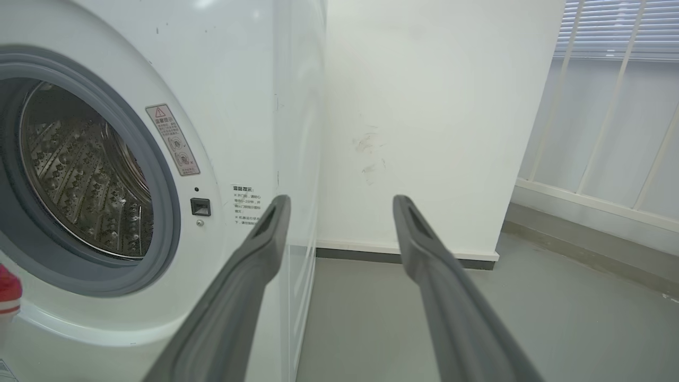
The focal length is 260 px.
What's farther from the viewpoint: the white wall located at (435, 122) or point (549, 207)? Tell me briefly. point (549, 207)
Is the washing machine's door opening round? Yes, the door opening is round.
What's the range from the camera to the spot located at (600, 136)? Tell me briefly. Looks like 113.1 centimeters.
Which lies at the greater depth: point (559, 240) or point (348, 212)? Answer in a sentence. Point (559, 240) is more distant.
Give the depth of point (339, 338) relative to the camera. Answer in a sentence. Point (339, 338) sits about 69.9 centimeters away.
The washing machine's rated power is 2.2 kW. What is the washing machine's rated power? The washing machine's rated power is 2.2 kW.
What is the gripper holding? The gripper isn't holding anything.
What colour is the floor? The floor is grey.
